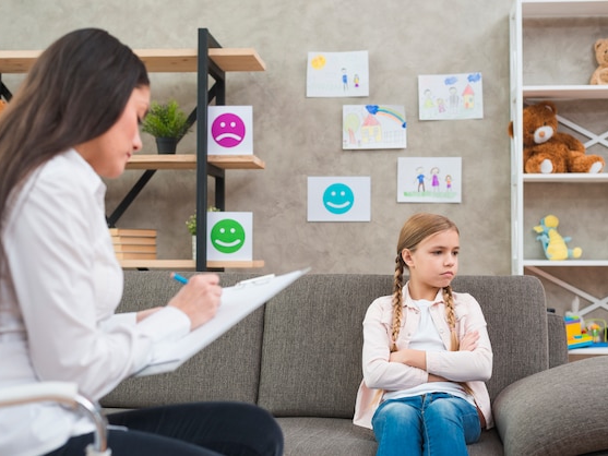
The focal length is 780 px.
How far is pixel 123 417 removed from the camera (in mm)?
1326

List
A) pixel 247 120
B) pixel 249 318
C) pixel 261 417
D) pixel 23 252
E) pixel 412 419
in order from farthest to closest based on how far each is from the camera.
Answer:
pixel 247 120 > pixel 249 318 > pixel 412 419 > pixel 261 417 > pixel 23 252

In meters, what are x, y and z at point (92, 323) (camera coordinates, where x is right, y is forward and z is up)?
(-0.28, 1.04, -0.13)

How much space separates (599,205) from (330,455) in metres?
2.33

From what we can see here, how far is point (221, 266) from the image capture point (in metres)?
3.47

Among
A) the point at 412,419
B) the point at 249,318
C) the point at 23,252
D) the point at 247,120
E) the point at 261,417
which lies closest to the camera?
the point at 23,252

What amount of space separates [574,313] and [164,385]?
2.10 meters

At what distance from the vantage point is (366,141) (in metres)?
3.71

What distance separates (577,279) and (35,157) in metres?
3.11

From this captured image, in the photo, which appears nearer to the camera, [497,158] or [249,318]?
[249,318]

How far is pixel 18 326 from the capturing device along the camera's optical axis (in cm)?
104

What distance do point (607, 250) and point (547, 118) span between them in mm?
684

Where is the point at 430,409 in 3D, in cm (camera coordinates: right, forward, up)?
(31, 187, -44)

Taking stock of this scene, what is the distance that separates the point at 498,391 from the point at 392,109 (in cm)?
187

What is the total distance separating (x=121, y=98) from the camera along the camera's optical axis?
1135 mm

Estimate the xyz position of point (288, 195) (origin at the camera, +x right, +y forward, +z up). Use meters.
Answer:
(-0.07, 3.78, 0.16)

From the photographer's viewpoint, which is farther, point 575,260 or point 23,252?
point 575,260

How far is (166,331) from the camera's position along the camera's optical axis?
1.15 meters

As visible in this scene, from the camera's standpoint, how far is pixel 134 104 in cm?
117

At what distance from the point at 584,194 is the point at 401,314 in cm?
190

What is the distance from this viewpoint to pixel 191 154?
3591mm

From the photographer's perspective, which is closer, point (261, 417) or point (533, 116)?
point (261, 417)

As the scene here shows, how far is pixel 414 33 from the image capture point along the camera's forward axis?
373 cm
